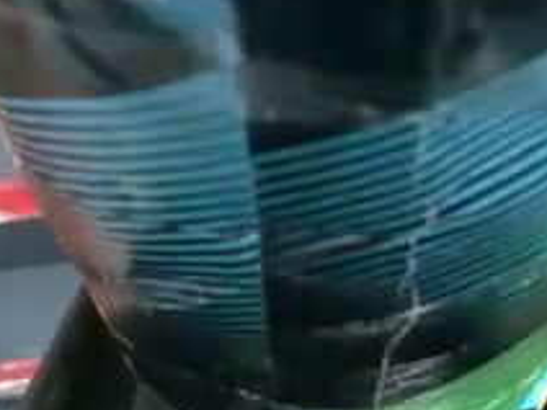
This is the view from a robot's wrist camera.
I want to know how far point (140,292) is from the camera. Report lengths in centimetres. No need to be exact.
6cm.
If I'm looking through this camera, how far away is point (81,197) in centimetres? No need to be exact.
6cm.
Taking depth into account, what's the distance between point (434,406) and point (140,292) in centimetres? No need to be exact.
3cm.
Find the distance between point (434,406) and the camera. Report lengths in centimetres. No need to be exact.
7cm.
